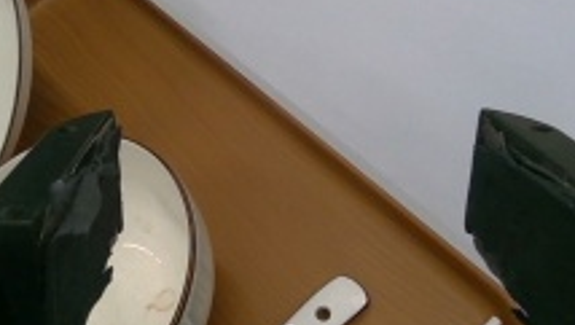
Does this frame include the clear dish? Nope
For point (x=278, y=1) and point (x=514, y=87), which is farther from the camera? Point (x=278, y=1)
